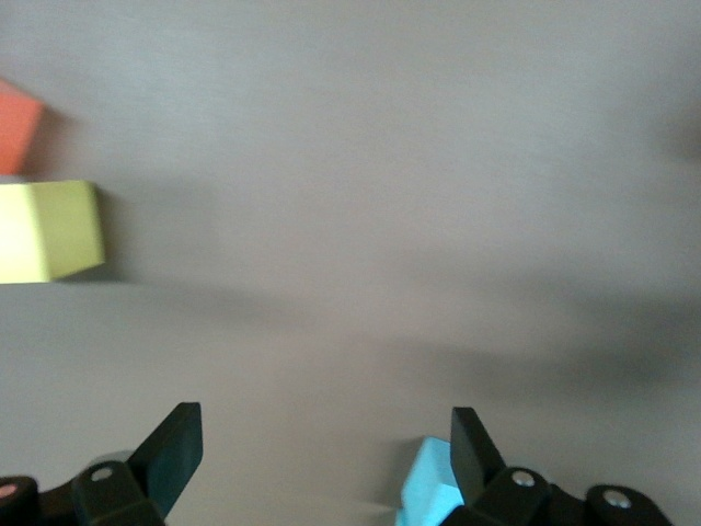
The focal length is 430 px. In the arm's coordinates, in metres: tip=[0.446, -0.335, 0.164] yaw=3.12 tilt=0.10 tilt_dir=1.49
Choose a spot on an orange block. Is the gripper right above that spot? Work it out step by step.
Orange block: pixel (20, 112)
Spot straight below the gripper: (342, 306)
Gap right in the picture ≈ -0.228 m
Gap up in the picture ≈ 0.150 m
Picture right, in the arm's axes = (cos(yaw), sin(yaw)) = (cos(3.12), sin(3.12)) = (-1.000, 0.022)
Picture up, in the arm's axes = (-sin(yaw), cos(yaw)) = (-0.022, -1.000)
Move = gap right × picture right + gap up × picture up = -0.228 × (-1.000, 0.022) + 0.150 × (-0.022, -1.000) = (0.225, -0.155) m
Goal = tip + move = (0.446, -0.335) + (0.225, -0.155) = (0.671, -0.490) m
Length of the move = √(0.225² + (-0.155)²) = 0.273 m
Lined up (within 0.02 m)? 0.273 ≥ 0.02, so no
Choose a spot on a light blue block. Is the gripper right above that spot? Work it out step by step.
Light blue block: pixel (432, 495)
Spot straight below the gripper: (342, 306)
Gap right in the picture ≈ 0.063 m
Gap up in the picture ≈ -0.127 m
Picture right, in the arm's axes = (cos(yaw), sin(yaw)) = (cos(3.12), sin(3.12)) = (-1.000, 0.022)
Picture up, in the arm's axes = (-sin(yaw), cos(yaw)) = (-0.022, -1.000)
Move = gap right × picture right + gap up × picture up = 0.063 × (-1.000, 0.022) + (-0.127) × (-0.022, -1.000) = (-0.060, 0.128) m
Goal = tip + move = (0.446, -0.335) + (-0.060, 0.128) = (0.386, -0.207) m
Length of the move = √((-0.060)² + 0.128²) = 0.141 m
Lined up (within 0.02 m)? 0.141 ≥ 0.02, so no
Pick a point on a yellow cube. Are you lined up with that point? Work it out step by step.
Yellow cube: pixel (49, 219)
Spot straight below the gripper: (342, 306)
Gap right in the picture ≈ -0.198 m
Gap up in the picture ≈ 0.075 m
Picture right, in the arm's axes = (cos(yaw), sin(yaw)) = (cos(3.12), sin(3.12)) = (-1.000, 0.022)
Picture up, in the arm's axes = (-sin(yaw), cos(yaw)) = (-0.022, -1.000)
Move = gap right × picture right + gap up × picture up = -0.198 × (-1.000, 0.022) + 0.075 × (-0.022, -1.000) = (0.196, -0.079) m
Goal = tip + move = (0.446, -0.335) + (0.196, -0.079) = (0.642, -0.414) m
Length of the move = √(0.196² + (-0.079)²) = 0.211 m
Lined up (within 0.02 m)? 0.211 ≥ 0.02, so no
